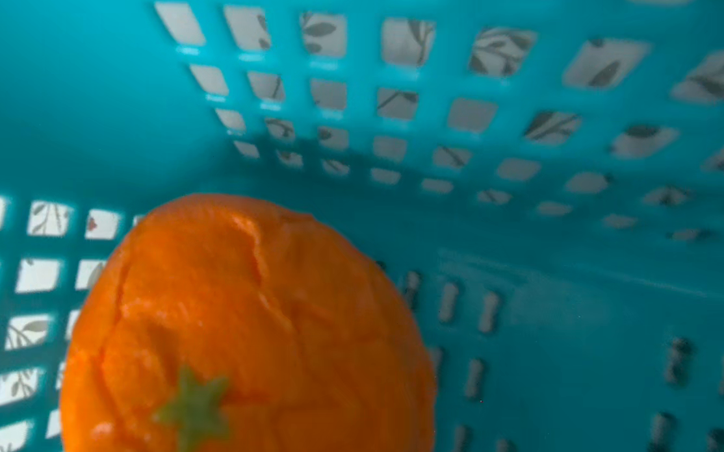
The estimated depth of the spot at pixel (630, 431) from the camera is 0.109 m.
The nearer to the camera, of the spot at pixel (436, 228) and the spot at pixel (32, 187), is the spot at pixel (32, 187).
Between the spot at pixel (229, 380) and the spot at pixel (527, 330), the object deeper in the scene is the spot at pixel (527, 330).
Looking at the spot at pixel (316, 60) and the spot at pixel (488, 304), the camera sits closer to the spot at pixel (316, 60).
